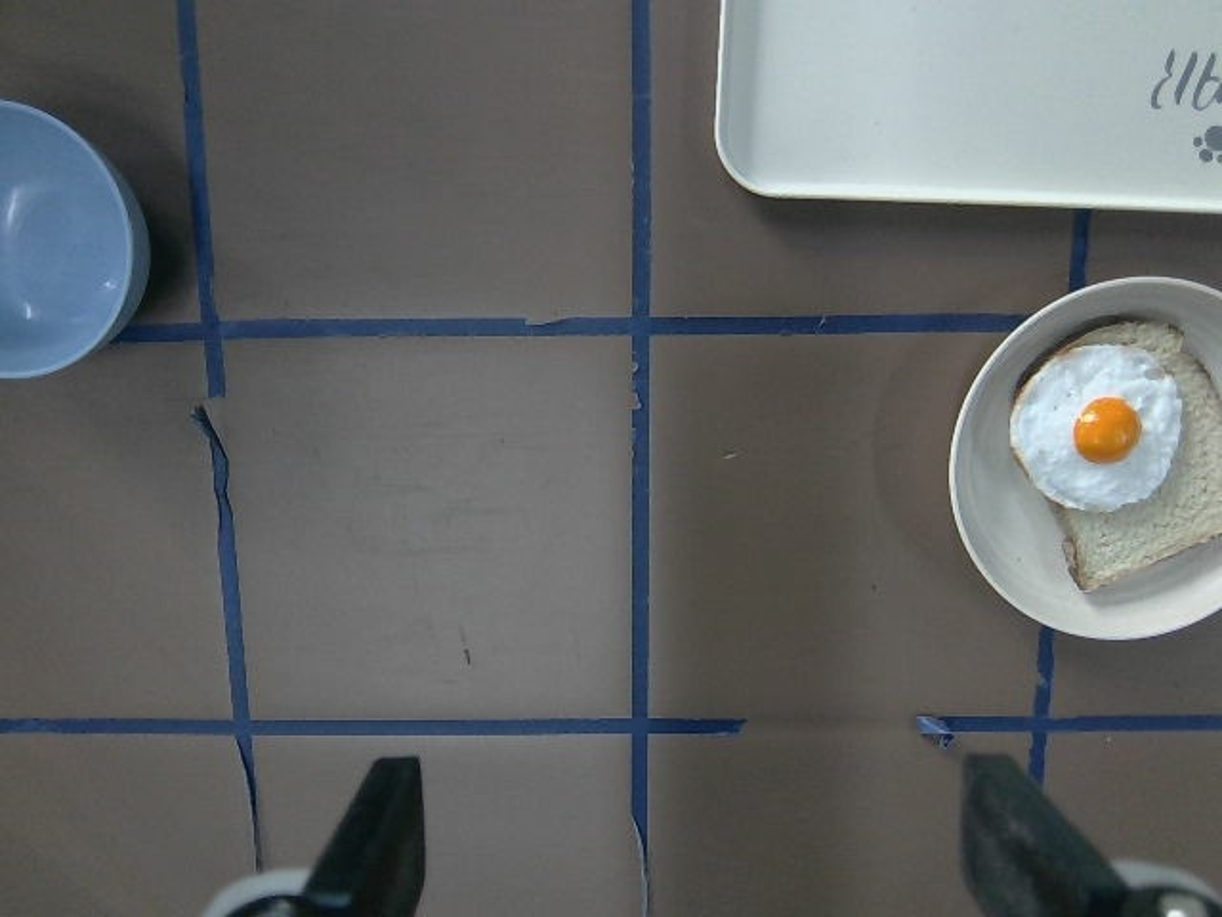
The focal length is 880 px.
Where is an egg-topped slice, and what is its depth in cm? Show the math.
Location: (1096, 415)
Endpoints: (1011, 428), (1179, 428)
Size in the image = 1179 - 1011 = 168 px
Real size ≈ 9.0 cm
Depth = focal length * real size / size in the image = 880 * 9.0 / 168 = 47.1 cm
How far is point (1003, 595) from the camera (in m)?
0.488
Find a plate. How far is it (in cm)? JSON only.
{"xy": [1012, 535], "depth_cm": 50.3}
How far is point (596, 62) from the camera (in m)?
0.467
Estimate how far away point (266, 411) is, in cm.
49.9
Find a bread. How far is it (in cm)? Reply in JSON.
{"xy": [1110, 545], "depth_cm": 49.4}
